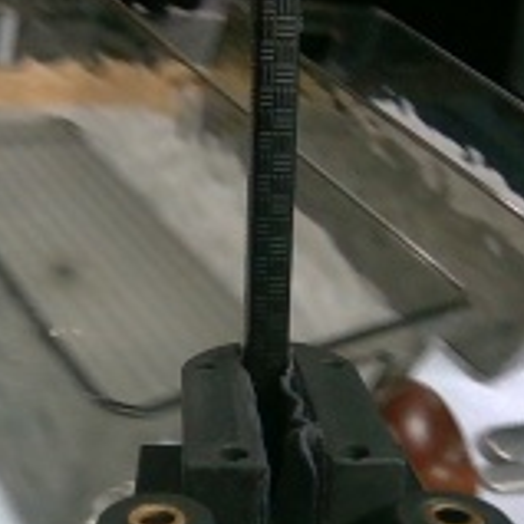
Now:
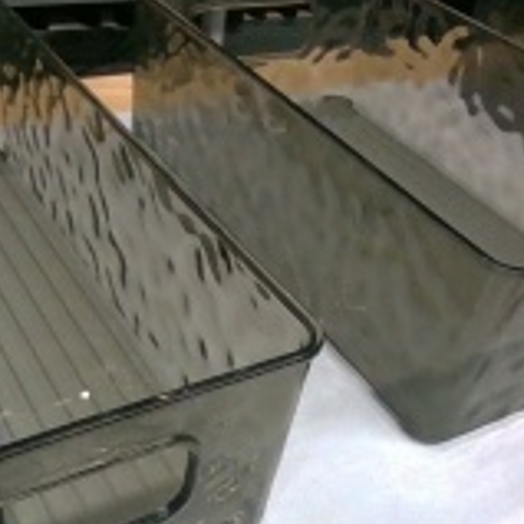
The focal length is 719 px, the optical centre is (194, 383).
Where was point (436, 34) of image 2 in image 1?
[157, 67]
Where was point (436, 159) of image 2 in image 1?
[159, 203]
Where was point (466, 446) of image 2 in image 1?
out of view
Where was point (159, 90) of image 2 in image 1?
out of view
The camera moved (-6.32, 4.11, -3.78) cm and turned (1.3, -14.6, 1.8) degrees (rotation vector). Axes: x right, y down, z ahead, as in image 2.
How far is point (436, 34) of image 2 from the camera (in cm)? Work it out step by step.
Match in image 1: (157, 67)
Lens distortion: small
Without the rotation = (157, 67) rotated by (-1.3, 14.6, -1.8) degrees = (332, 79)
Parallax in x = 332 - 436 = -104 px
Pixels from centre = 332 - 194 = 138 px
Depth = (focal length · move right - pixels from centre · move ahead) / parallax = (719 · (-6.32) - 138 · (-3.78)) / (-104) = (-4544.08 - (-521.64)) / (-104) = -4022.44 / (-104) = 38.7 cm
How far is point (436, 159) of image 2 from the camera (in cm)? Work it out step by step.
Match in image 1: (159, 203)
Lens distortion: small
Without the rotation = (159, 203) rotated by (-1.3, 14.6, -1.8) degrees = (338, 215)
Parallax in x = 338 - 436 = -98 px
Pixels from centre = 338 - 194 = 144 px
Depth = (focal length · move right - pixels from centre · move ahead) / parallax = (719 · (-6.32) - 144 · (-3.78)) / (-98) = (-4544.08 - (-544.32)) / (-98) = -3999.76 / (-98) = 40.8 cm
